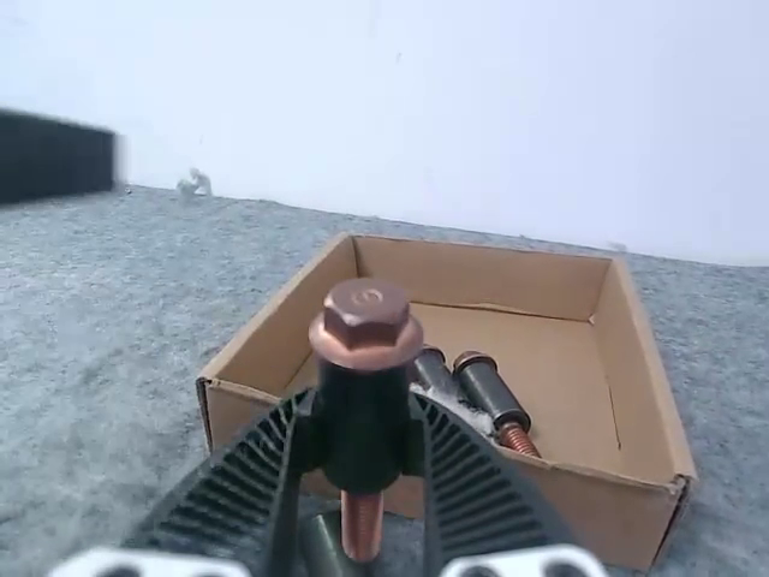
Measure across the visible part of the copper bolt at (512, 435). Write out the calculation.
Physical span ~ 1.4 cm
Edge pixels: (500, 429), (535, 447)
Span in pixels = sqrt((535 - 500)**2 + (447 - 429)**2) = 39 px
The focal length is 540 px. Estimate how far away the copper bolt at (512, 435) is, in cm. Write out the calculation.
Depth = focal length * physical span / span in pixels = 540 * 1.4 / 39 = 19.4 cm
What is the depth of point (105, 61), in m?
0.495
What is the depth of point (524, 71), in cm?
38.0
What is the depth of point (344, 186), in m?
0.464
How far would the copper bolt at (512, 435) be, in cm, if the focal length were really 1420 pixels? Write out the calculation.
Depth = focal length * physical span / span in pixels = 1420 * 1.4 / 39 = 51.0 cm
